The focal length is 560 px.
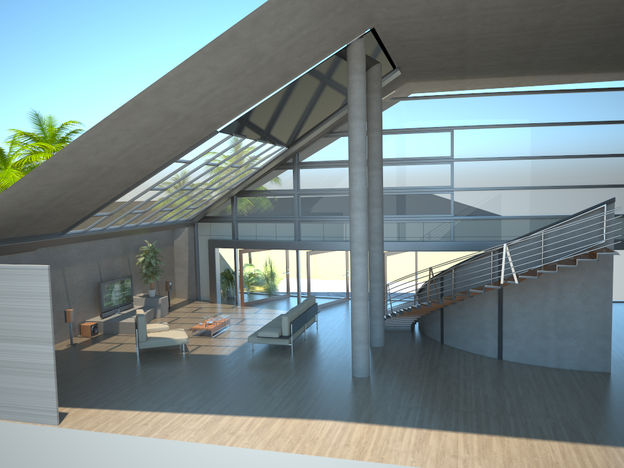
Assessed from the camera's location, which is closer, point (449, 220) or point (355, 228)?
point (355, 228)

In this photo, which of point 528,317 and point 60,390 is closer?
point 60,390

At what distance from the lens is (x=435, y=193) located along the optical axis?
56.1ft

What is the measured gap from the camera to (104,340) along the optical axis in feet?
49.3

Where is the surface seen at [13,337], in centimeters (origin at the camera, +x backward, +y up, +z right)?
(-954, -179, -515)

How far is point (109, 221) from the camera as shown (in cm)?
1428

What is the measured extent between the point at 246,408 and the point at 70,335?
6.81 m

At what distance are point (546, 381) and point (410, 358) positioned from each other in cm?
296

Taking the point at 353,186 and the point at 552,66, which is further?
the point at 552,66

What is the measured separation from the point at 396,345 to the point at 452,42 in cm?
729

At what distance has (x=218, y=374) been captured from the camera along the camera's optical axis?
12.0m

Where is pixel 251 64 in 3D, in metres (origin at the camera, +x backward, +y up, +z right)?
(-9.61, 2.94, -1.05)

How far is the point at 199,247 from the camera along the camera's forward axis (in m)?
20.2

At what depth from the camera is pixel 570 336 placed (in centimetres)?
1174

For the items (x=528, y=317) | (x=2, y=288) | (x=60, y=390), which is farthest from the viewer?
(x=528, y=317)

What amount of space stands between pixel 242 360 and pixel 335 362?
85.3 inches

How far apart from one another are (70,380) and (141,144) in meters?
5.32

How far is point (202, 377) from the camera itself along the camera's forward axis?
11.8 metres

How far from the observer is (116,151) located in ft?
33.4

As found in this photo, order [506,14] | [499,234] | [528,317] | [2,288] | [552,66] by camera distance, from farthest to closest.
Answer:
[499,234] > [552,66] > [528,317] > [506,14] > [2,288]

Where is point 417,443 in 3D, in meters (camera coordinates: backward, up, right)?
(-8.54, -3.22, 1.62)

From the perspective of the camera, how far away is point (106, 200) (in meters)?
12.7

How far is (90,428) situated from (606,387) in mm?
9527
